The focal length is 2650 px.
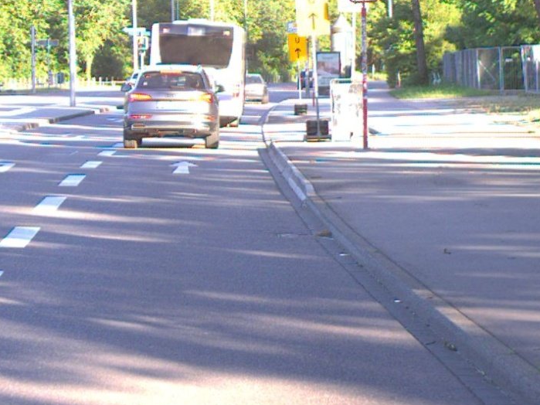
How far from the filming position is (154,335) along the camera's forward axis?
1531 cm

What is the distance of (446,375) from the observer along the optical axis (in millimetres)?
13344

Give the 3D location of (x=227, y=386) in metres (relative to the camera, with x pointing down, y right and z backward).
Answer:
(0.88, -0.21, -12.89)

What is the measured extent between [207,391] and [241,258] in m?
8.52

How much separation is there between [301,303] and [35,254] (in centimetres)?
453

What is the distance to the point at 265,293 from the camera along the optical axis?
18050mm

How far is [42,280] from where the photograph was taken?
18851 mm

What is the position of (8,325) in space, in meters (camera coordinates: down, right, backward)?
(0.72, -1.55, -15.65)

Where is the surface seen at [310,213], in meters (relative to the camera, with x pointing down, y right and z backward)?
(0.12, 0.43, -27.72)

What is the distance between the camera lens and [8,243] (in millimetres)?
22554

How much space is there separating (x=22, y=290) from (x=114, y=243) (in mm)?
4730

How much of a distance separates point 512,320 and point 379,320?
142 cm

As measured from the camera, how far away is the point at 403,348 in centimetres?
1475

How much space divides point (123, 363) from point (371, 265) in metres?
7.06

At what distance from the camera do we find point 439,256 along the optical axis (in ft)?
65.5

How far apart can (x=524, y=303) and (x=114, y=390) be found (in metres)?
4.06

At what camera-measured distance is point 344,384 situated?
1302 cm

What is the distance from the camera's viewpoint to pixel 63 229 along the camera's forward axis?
24.7 m
